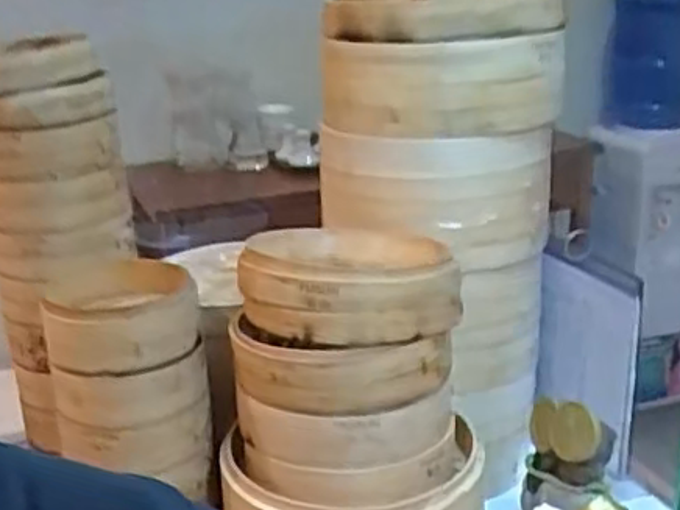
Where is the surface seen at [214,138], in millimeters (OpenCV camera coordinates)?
(-310, -290, 2250)

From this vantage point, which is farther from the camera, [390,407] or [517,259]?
[517,259]

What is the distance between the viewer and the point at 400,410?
78.6cm

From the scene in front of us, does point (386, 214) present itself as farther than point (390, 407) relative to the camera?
Yes

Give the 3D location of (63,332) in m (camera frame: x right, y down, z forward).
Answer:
(-0.246, 0.069, 0.795)

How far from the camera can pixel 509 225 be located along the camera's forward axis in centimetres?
95.1

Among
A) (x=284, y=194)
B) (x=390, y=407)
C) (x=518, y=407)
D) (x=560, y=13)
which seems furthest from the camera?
(x=284, y=194)

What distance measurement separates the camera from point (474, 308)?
0.960 m

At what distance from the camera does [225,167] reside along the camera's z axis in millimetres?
2207

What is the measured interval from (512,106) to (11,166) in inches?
18.88

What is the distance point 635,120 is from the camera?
2452 mm

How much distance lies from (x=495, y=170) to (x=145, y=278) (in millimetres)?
359

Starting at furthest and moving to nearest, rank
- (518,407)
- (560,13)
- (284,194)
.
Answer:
(284,194) → (518,407) → (560,13)

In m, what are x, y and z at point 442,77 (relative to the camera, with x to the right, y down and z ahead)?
(0.094, -0.166, 0.871)

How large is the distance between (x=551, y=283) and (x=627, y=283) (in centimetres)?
11.4

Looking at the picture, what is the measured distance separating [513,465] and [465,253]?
27.9cm

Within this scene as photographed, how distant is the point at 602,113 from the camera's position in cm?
243.1

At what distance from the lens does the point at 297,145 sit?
209.2cm

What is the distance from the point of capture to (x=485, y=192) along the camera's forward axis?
0.919 meters

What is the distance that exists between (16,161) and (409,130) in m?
0.388

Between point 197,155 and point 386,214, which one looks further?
point 197,155

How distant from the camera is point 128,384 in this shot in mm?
811

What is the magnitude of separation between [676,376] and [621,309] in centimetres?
186.3
